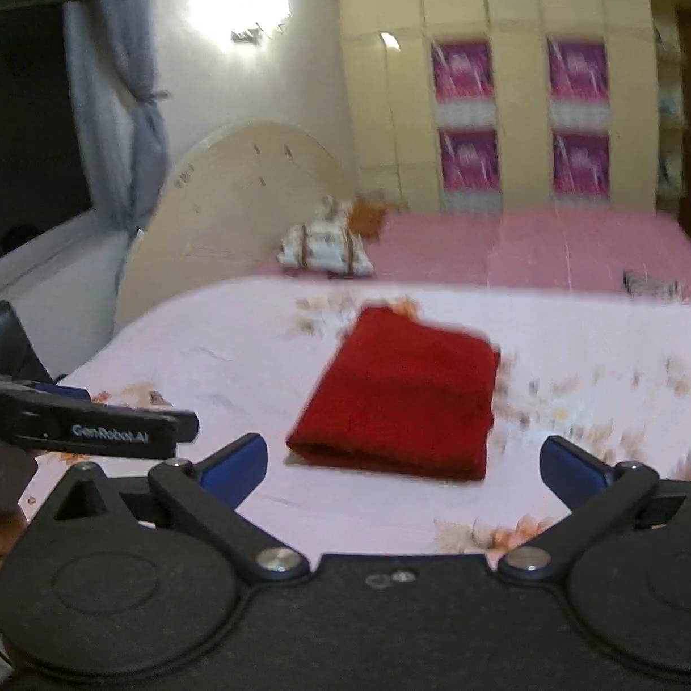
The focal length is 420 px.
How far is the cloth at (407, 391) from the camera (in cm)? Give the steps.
Actual span ≈ 20.6 cm
Opposite edges: (318, 380), (492, 402)
Span in the image = √((492 − 318)² + (402 − 380)²) = 175 px
Depth = focal length × actual span ÷ span in the image = 420 × 20.6 ÷ 175 = 49.4 cm
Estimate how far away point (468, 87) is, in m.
2.298
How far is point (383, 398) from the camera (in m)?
0.472
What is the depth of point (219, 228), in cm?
149.6
